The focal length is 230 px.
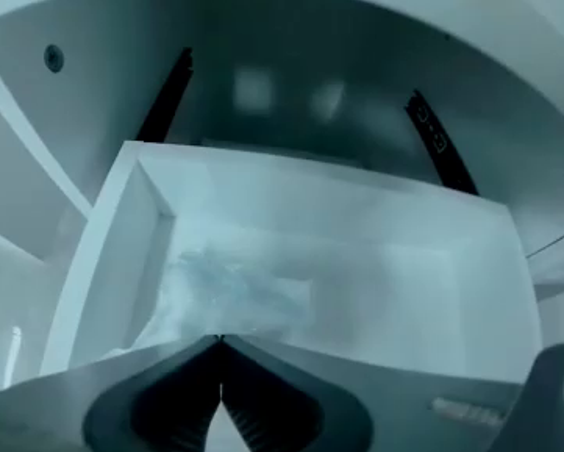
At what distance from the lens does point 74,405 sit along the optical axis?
0.127ft

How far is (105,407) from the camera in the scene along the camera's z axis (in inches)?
1.71

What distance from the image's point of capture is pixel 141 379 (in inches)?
2.33

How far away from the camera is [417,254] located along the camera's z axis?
0.236m

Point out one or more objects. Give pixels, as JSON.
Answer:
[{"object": "white desk drawer", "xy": [97, 279]}]

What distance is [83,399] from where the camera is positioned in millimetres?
43

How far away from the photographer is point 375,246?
228 mm
